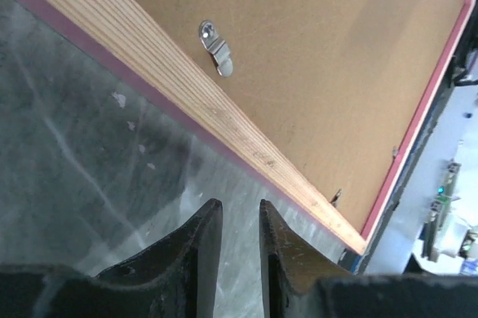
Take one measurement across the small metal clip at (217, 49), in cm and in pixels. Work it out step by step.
Physical size: about 2.2 cm
Endpoints: (203, 22), (230, 73)
Size in pixels = sqrt((230 - 203)^2 + (73 - 22)^2) = 58 px
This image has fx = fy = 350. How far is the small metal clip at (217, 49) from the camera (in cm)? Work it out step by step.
Distance = focal length * physical size / size in pixels = 350 * 2.2 / 58 = 13.3 cm
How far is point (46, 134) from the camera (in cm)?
10.2
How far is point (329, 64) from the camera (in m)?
0.20
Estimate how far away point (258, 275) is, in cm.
24.2
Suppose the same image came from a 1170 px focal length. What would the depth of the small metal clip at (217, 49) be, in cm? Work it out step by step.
Distance = focal length * physical size / size in pixels = 1170 * 2.2 / 58 = 44.4 cm
